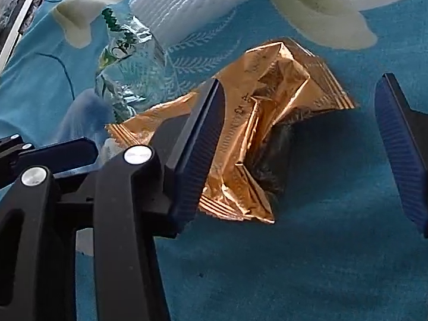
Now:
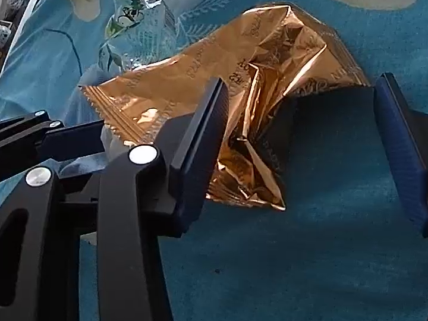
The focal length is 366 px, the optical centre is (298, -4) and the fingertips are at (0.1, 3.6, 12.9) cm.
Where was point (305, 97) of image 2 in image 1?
[293, 124]
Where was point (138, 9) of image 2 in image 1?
[130, 42]
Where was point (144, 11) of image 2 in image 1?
[136, 45]
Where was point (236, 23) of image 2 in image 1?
[241, 61]
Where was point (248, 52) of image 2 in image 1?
[250, 86]
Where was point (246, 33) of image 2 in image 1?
[249, 70]
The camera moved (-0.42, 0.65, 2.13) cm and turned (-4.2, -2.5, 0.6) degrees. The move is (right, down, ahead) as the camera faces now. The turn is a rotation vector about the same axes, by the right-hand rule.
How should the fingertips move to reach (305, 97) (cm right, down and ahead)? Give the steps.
Match in image 1: (293, 124)
Lens distortion: small
With the camera's turn undone = (293, 124) rotated by (4.2, 2.5, -0.6) degrees = (310, 95)
Disparity in x = 310 - 305 = 5 px, too small to triangulate
Depth by eye ≈ 13.8 cm
Right of the camera = (x - centre x) × depth / focal length = (305 - 298) × 13.8 / 366 = 0.3 cm
Down from the camera = (y - centre y) × depth / focal length = (97 - (-4)) × 13.8 / 366 = 3.8 cm
From the fingertips = (right, down, depth) - fingertips = (0.3, 3.8, 13.8) - (0.1, 3.6, 12.9) = (0.2, 0.2, 0.9) cm
Between the fingers? maybe
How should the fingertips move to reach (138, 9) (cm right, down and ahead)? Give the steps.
Match in image 1: (130, 42)
Lens distortion: too large to triangulate
Depth by eye ≈ 17.8 cm
Right of the camera ≈ -8.4 cm
Down from the camera ≈ 0.7 cm
From the fingertips = (right, down, depth) - fingertips = (-8.4, 0.7, 17.8) - (0.1, 3.6, 12.9) = (-8.5, -2.9, 4.9) cm
Between the fingers? no
